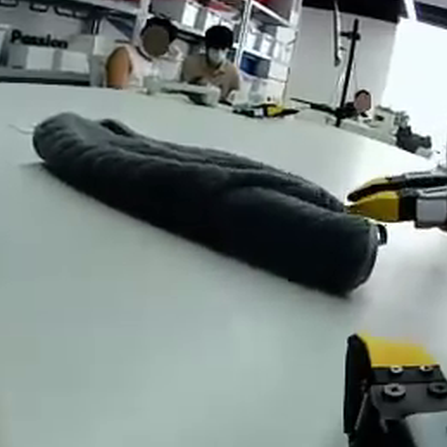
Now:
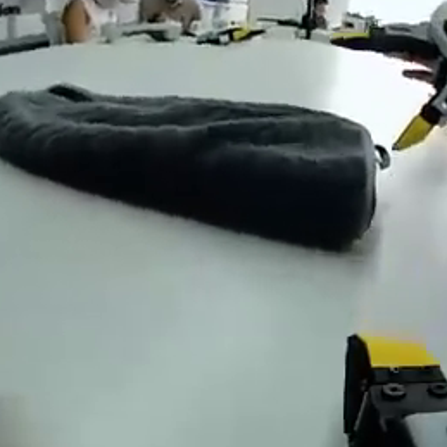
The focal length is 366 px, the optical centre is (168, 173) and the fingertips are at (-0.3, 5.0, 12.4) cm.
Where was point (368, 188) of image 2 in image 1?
[371, 242]
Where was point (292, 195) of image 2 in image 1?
[306, 238]
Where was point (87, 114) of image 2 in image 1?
[132, 147]
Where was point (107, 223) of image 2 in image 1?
[134, 241]
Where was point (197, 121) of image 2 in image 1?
[233, 168]
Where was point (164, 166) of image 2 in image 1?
[195, 200]
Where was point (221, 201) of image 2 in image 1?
[243, 235]
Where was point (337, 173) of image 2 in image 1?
[346, 222]
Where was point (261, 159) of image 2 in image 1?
[282, 204]
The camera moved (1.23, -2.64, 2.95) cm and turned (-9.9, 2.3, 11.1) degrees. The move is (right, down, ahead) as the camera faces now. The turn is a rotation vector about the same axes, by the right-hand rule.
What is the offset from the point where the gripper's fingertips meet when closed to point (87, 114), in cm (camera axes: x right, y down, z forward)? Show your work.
In image 1: (132, 147)
Lens distortion: small
Without the rotation = (132, 147) rotated by (9.9, -2.3, -11.1) degrees = (105, 91)
Parallax in y = 91 − 114 = -23 px
Pixels from centre = 91 − 173 = -82 px
Depth = (focal length × move down − pixels from centre × move ahead) ÷ parallax = (366 × (-2.64) − (-82) × 2.95) ÷ (-23) = (-966.24 − (-241.9)) ÷ (-23) = -724.34 ÷ (-23) = 31.5 cm
Right of the camera ≈ -7.2 cm
Down from the camera ≈ -5.2 cm
From the fingertips = (right, down, depth) − fingertips = (-7.2, -5.2, 31.5) − (-0.3, 5.0, 12.4) = (-6.9, -10.2, 19.1) cm
Between the fingers? no
